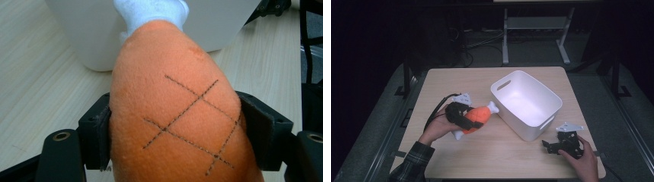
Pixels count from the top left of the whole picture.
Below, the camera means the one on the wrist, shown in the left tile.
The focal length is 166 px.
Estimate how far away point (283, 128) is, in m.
0.064
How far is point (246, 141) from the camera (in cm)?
7.4
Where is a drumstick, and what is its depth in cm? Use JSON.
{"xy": [171, 94], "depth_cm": 6.8}
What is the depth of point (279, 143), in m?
0.066
